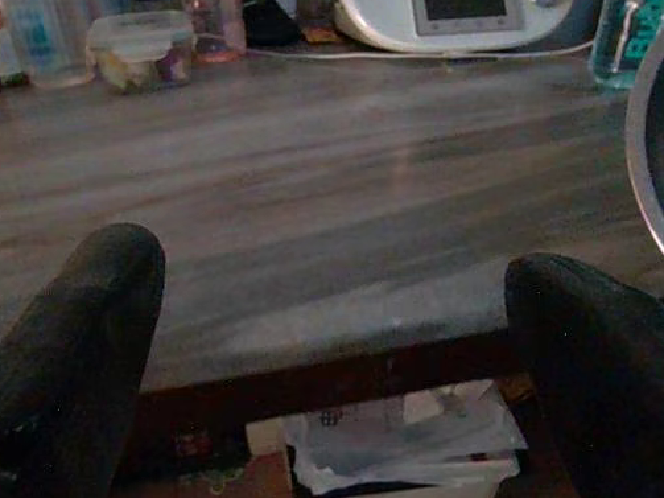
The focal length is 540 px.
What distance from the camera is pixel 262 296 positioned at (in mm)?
252

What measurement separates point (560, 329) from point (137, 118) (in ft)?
1.474

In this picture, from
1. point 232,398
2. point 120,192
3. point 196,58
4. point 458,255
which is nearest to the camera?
point 232,398

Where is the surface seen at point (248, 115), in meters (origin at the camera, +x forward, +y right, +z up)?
(0.456, -0.072, 0.115)

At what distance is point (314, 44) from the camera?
2.181 ft

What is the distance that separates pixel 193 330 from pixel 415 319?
0.097 metres

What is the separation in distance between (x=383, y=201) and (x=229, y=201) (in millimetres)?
94

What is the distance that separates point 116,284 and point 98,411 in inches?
0.72

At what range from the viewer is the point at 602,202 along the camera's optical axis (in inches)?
12.21

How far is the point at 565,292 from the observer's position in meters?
0.087

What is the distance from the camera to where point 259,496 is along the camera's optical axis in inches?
36.15

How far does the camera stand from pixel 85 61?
0.566 meters

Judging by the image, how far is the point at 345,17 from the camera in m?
0.609

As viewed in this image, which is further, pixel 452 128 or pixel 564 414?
pixel 452 128

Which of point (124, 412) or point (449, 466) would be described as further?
point (449, 466)

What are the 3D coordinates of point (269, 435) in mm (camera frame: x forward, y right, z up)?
(947, -109, -324)

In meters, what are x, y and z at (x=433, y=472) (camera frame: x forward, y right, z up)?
(0.686, 0.125, -0.276)

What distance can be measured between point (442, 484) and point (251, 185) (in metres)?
0.519

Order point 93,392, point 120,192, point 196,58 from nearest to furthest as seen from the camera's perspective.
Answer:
point 93,392 < point 120,192 < point 196,58

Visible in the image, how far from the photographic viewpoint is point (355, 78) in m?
0.529

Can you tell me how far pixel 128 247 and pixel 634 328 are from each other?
0.252 feet

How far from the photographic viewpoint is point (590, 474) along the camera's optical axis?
0.257 ft

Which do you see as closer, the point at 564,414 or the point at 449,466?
the point at 564,414
